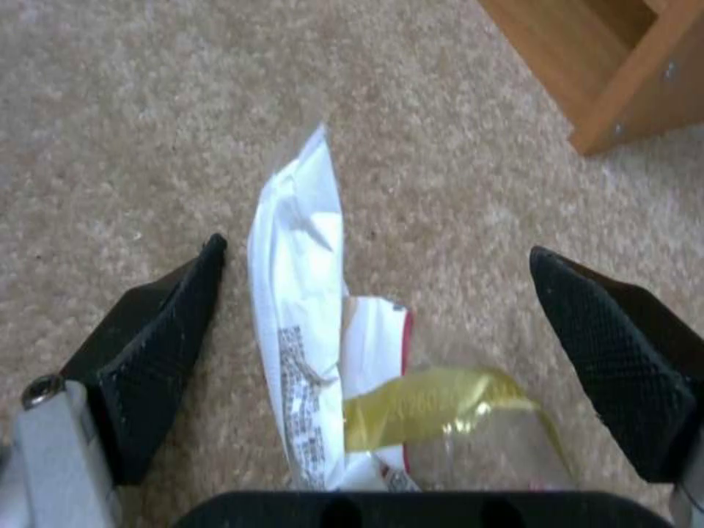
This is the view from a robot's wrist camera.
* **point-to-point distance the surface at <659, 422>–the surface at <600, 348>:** 1.9 cm
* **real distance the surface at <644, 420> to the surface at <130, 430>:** 11.2 cm
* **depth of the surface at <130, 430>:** 7.4 cm
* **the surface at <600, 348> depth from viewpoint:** 9.2 cm
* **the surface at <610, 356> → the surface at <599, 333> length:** 0.5 cm
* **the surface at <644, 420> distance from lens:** 8.0 cm
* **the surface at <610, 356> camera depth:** 8.9 cm
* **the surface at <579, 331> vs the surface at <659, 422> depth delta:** 2.5 cm
